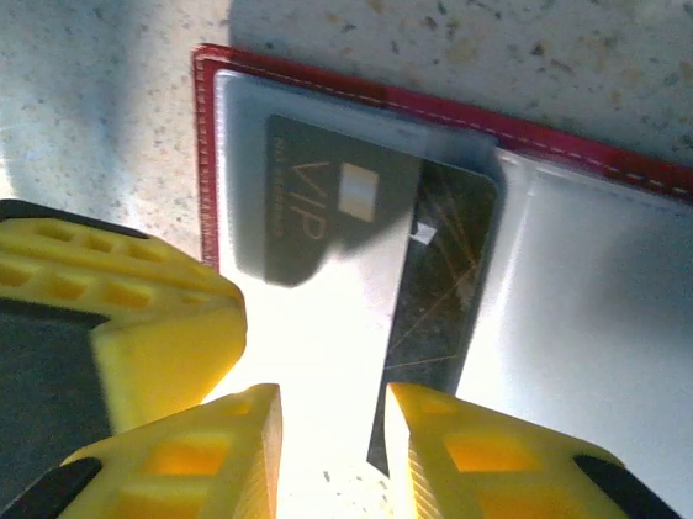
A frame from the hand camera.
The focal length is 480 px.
left/right shift for the dark card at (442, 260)	20 mm to the right.
fingers to the dark card forward along the gripper's pointing direction	11 mm.
vertical aim offset for the dark card, gripper frame	26 mm up.
